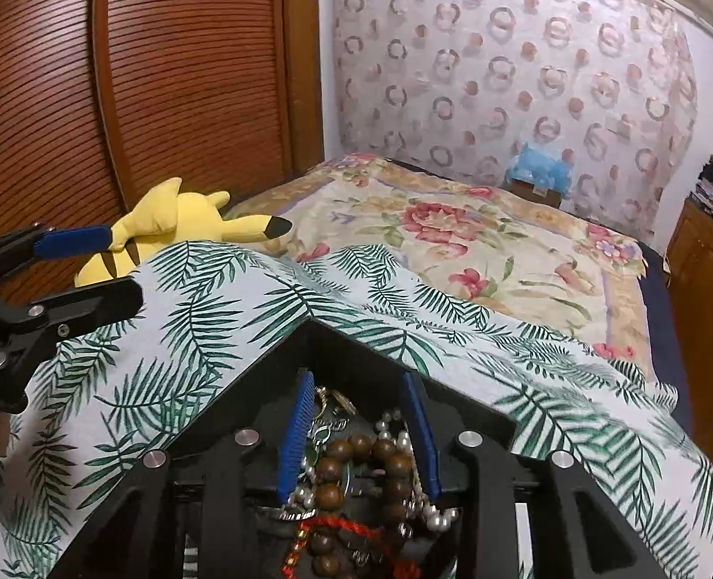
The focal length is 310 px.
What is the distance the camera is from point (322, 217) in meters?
0.954

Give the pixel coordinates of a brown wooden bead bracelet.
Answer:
(360,461)

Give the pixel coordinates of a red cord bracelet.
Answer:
(291, 560)

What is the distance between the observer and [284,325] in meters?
0.248

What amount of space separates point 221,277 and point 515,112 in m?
1.830

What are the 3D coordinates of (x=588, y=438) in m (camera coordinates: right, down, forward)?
(0.160, 0.100, 0.153)

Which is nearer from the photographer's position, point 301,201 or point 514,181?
point 301,201

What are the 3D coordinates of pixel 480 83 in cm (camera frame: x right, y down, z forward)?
(70.8, -119.3, 140.9)

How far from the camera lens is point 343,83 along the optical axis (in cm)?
183.1

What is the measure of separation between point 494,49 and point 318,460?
6.467 ft

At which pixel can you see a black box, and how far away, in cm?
(278, 360), 16.3 cm

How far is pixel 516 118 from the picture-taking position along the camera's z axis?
4.697ft

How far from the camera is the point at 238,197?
105.5 centimetres

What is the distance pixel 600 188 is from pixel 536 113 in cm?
56.3

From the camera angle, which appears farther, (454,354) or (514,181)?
(514,181)

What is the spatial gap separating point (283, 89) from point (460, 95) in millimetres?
1076

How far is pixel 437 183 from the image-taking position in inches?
47.20

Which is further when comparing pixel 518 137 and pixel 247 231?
pixel 518 137

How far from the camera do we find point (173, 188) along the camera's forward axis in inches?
22.78

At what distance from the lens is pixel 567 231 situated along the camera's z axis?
0.925 metres
